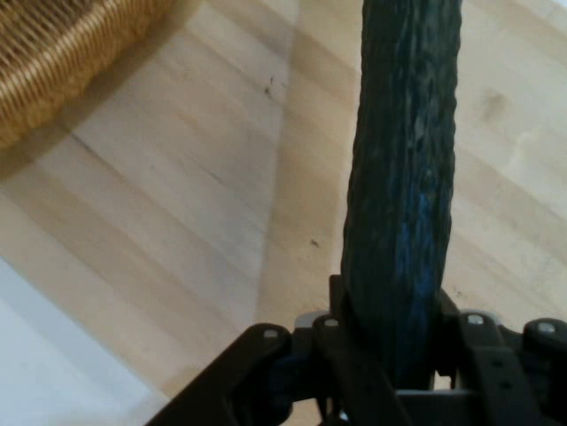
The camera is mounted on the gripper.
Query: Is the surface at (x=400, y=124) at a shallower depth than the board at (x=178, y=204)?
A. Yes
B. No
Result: A
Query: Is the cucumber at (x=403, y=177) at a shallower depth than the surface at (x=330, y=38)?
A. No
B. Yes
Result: B
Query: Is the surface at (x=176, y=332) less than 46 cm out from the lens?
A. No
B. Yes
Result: B
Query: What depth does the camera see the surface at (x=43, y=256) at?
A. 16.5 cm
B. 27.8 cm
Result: B
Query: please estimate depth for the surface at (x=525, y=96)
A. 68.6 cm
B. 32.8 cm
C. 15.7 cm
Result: B
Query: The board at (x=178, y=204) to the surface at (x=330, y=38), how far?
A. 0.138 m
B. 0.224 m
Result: A
